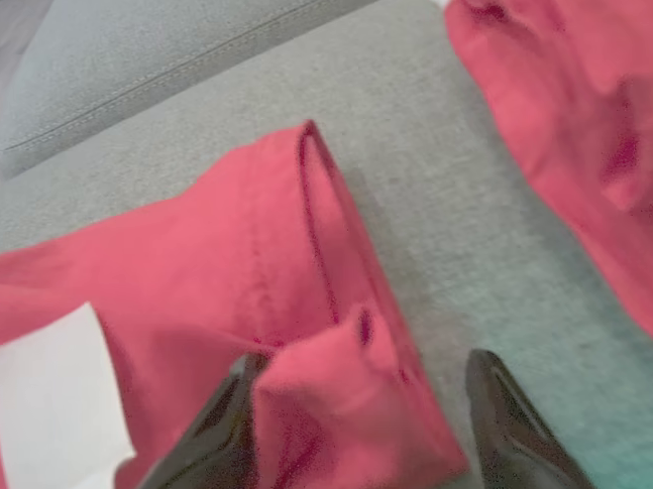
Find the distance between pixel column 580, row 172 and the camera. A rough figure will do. 9 cm
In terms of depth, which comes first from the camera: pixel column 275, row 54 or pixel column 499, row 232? pixel column 499, row 232
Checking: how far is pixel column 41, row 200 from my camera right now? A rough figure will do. 23 cm
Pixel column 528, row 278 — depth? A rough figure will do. 10 cm
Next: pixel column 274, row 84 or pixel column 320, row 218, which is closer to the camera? pixel column 320, row 218
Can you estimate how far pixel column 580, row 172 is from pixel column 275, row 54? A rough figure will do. 20 cm
